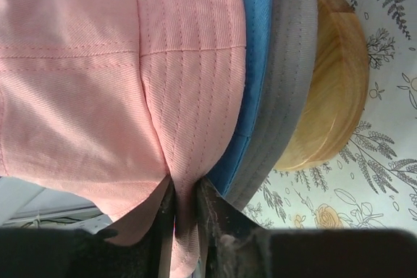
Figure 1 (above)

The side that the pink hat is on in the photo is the left.
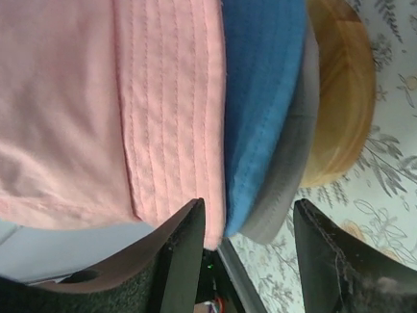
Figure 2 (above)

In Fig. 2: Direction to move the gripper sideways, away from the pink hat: right.
